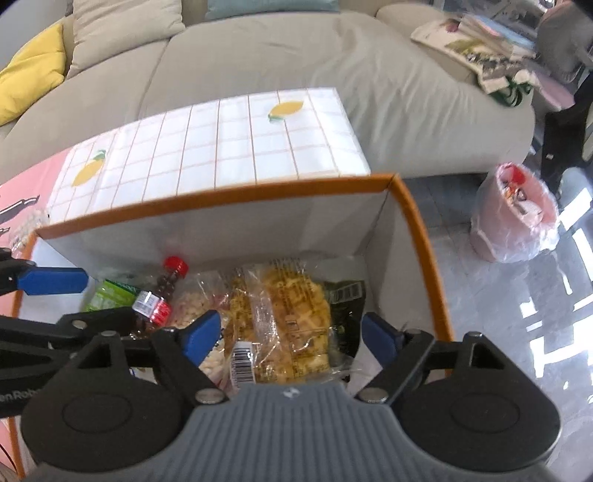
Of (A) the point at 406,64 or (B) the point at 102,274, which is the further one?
(A) the point at 406,64

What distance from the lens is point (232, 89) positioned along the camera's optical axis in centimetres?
42.8

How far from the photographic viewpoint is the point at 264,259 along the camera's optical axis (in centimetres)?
24.7

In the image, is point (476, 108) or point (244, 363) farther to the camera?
point (476, 108)

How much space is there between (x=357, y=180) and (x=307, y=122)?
243mm

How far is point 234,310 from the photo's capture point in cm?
18.8

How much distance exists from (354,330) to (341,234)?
0.08 m

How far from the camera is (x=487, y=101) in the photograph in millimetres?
477

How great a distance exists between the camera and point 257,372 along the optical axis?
16.1 centimetres

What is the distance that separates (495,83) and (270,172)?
62.5 centimetres

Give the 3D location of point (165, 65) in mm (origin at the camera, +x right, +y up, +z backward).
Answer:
(-304, 444, -510)

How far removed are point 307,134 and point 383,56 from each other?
1.127 ft

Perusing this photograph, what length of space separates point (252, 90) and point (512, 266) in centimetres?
87.4

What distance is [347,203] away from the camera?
0.615ft

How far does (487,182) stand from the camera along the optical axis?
58.6cm

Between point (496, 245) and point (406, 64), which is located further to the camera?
point (496, 245)

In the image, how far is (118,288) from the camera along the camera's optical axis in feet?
0.70

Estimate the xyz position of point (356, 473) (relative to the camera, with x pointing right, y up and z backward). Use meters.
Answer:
(0.010, -0.037, -0.034)

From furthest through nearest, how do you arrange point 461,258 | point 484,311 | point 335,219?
point 461,258 → point 484,311 → point 335,219

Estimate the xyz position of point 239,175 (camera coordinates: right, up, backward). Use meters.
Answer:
(-0.062, 0.089, -0.320)

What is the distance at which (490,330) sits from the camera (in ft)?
1.98

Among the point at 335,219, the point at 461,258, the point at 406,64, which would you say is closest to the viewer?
the point at 335,219

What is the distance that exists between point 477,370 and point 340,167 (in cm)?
30.0
